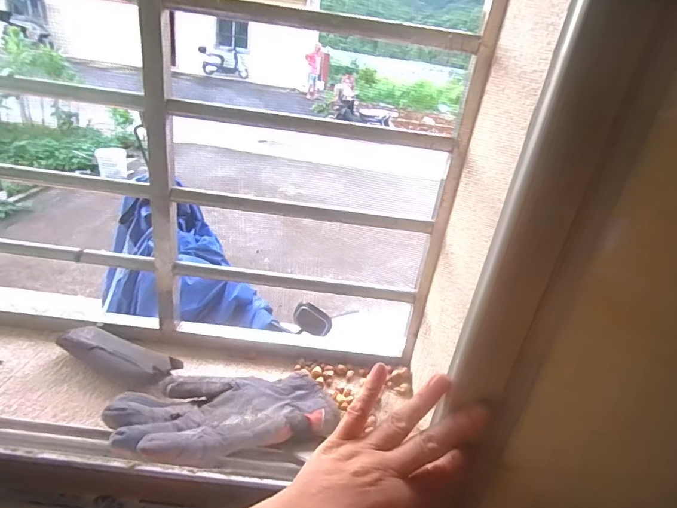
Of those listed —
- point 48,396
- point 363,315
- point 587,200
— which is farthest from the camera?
point 363,315

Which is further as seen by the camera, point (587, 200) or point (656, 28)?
point (587, 200)

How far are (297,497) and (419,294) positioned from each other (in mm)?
395

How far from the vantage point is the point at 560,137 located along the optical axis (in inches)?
9.09

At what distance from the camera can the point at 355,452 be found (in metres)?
0.296

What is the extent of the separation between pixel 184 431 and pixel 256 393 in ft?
0.364

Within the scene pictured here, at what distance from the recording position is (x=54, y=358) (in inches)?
23.95

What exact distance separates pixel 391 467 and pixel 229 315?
0.754 metres

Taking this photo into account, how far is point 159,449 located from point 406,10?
549mm

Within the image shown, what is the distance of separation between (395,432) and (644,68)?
0.888ft

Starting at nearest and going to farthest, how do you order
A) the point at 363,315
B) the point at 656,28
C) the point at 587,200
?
the point at 656,28, the point at 587,200, the point at 363,315

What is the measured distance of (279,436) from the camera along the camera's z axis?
1.519 ft

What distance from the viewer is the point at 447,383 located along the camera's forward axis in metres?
0.320

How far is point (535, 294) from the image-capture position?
0.908ft

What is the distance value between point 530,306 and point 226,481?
0.304 meters

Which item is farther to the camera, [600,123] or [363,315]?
[363,315]

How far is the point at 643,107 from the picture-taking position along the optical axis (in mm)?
227

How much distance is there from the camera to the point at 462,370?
305 mm

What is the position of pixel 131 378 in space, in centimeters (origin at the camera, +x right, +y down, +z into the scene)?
(-28.5, 17.1, 57.2)

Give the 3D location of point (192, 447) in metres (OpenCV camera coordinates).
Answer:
(-0.144, 0.191, 0.411)

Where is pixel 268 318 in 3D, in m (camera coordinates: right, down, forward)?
(-0.161, 0.150, 0.960)

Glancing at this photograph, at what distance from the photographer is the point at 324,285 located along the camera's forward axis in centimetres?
65.3

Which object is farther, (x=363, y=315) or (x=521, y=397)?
(x=363, y=315)
